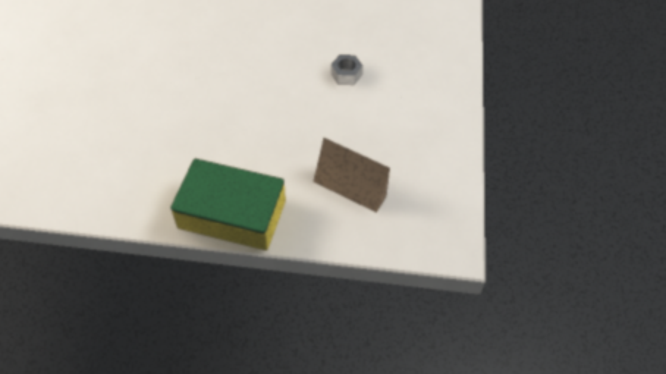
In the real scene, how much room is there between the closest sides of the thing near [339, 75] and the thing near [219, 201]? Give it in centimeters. About 16.2 centimetres.
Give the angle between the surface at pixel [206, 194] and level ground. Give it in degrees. About 0 deg.
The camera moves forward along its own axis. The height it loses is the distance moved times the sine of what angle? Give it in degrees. About 57 deg.
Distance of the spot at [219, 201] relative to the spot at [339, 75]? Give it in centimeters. About 21.5 centimetres.
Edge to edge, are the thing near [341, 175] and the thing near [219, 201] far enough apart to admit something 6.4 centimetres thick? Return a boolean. False
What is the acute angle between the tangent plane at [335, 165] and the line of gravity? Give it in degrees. About 23 deg.
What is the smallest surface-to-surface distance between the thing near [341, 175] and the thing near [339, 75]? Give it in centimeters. About 11.4 centimetres.
